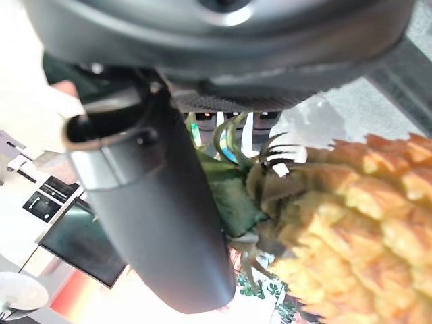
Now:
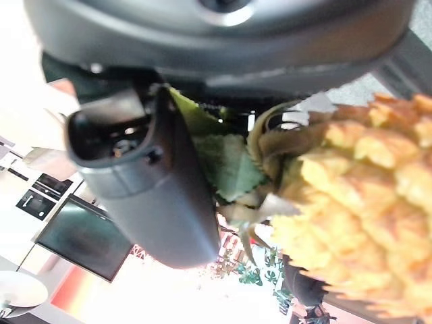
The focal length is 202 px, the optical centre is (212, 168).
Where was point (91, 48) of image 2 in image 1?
on the gripper
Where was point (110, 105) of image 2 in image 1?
moved
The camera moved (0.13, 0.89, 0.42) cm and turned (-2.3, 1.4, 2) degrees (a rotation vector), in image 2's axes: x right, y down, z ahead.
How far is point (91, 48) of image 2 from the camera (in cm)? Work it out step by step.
Match in image 1: it moves with the camera, so can't triangulate
Estimated depth ~ 4.8 cm
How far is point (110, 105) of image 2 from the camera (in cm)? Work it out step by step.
Match in image 1: it moved, so can't triangulate
Estimated depth ~ 5.5 cm
